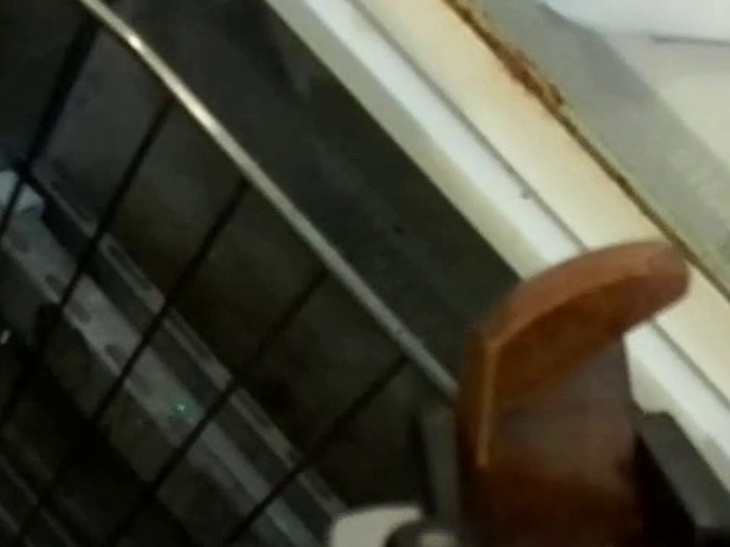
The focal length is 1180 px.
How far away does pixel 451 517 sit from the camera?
0.13 metres

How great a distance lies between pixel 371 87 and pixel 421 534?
4.79 inches

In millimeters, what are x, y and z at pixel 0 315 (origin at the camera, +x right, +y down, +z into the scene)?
(-90, 10, 287)

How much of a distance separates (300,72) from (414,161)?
0.109 feet

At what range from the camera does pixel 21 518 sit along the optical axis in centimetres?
31.9

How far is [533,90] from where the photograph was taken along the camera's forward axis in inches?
8.74

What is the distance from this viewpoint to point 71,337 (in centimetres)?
27.6

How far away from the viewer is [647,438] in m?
0.16

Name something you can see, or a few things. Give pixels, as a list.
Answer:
- wire rack [262, 194]

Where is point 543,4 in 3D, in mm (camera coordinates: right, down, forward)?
(35, -54, 241)

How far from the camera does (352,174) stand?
0.25 metres

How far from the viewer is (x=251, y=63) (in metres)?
0.25

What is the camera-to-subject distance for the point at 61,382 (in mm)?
285
